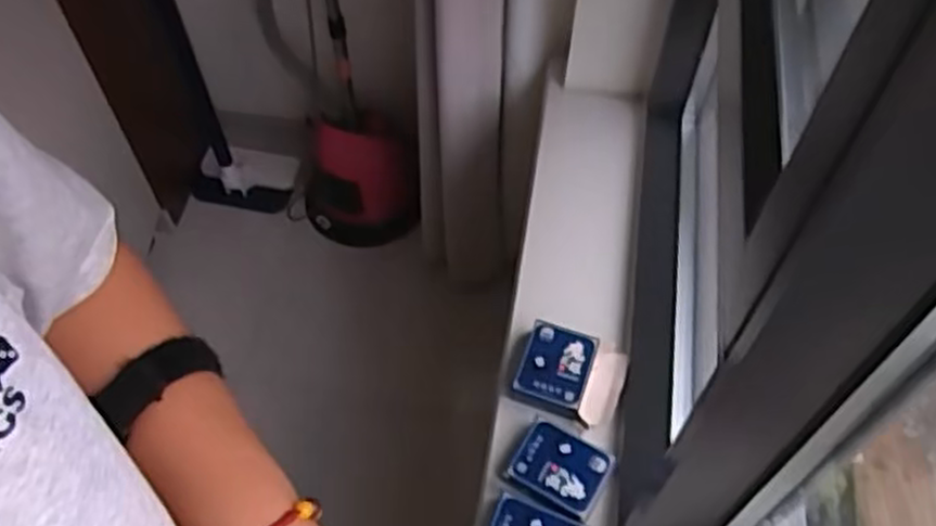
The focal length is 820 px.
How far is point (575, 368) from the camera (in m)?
0.987
